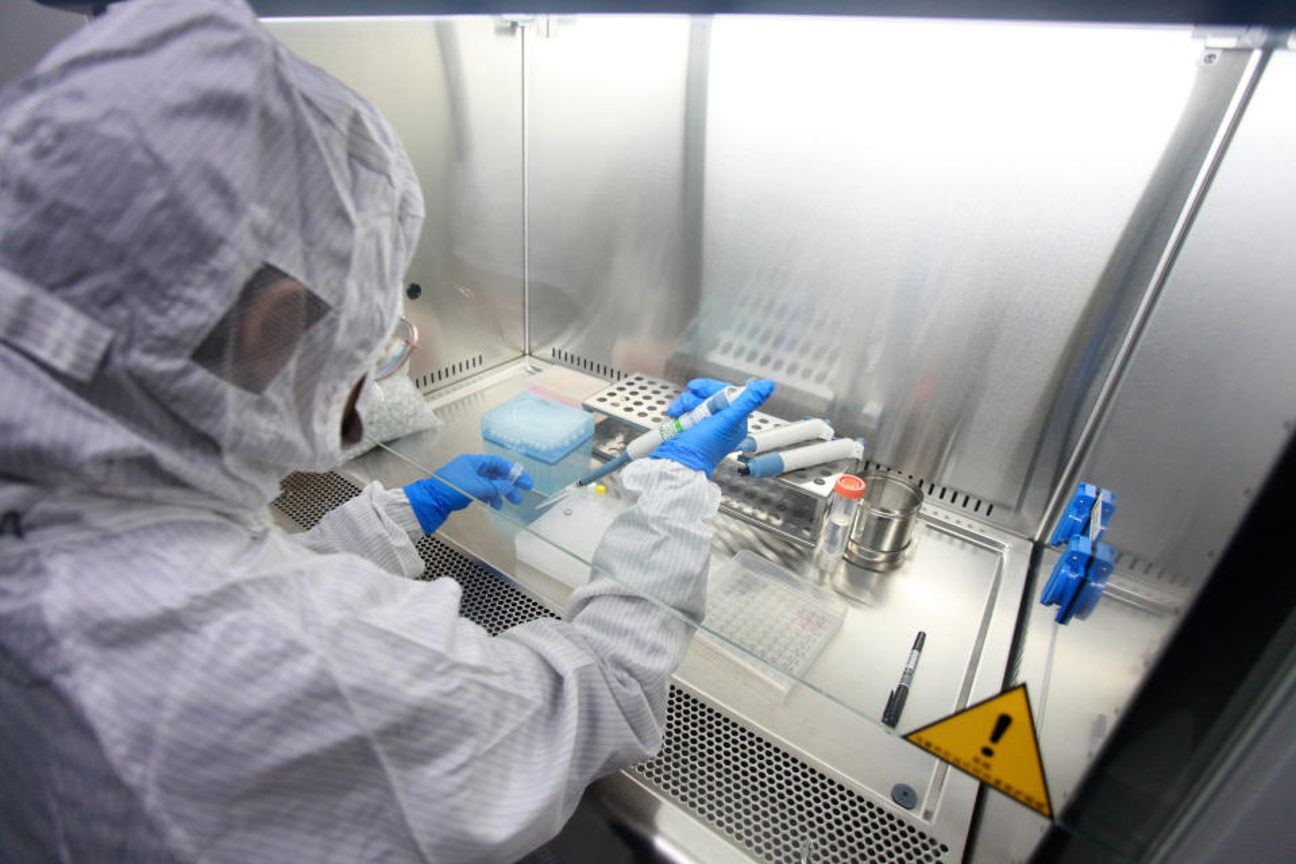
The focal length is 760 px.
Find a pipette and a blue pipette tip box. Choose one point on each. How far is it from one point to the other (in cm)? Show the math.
Pipette: at (654, 439), depth ≈ 84.4 cm
Blue pipette tip box: at (542, 439), depth ≈ 85.0 cm
Gap across the image ≈ 12.5 cm
Depth gap = 85.0 − 84.4 = 0.6 cm
Distance = √(gap across the image² + depth gap²) = √(12.5² + 0.6²) = 12.5 cm
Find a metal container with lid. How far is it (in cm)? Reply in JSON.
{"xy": [883, 521], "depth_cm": 78.9}
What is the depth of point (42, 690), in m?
0.49
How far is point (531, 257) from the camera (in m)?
1.15
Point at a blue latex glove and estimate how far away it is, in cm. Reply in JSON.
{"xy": [465, 481], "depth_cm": 81.9}
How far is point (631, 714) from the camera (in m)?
0.63
